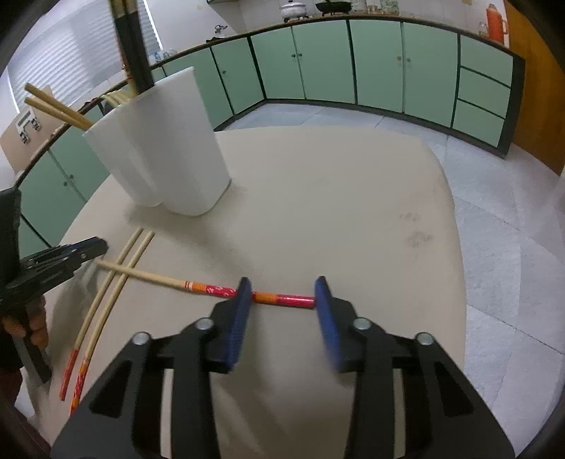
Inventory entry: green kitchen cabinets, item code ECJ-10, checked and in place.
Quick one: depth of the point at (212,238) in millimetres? 167 millimetres
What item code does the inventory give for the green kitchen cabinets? The item code for the green kitchen cabinets is ECJ-10.
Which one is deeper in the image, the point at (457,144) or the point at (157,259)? the point at (457,144)
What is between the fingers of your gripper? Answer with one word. Chopstick
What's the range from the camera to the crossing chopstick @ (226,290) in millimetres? 134 millimetres
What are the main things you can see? Chopsticks, white containers, table, green cabinets, grippers
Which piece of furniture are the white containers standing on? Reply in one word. Table
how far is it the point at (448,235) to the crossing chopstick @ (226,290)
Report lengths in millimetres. 161 millimetres
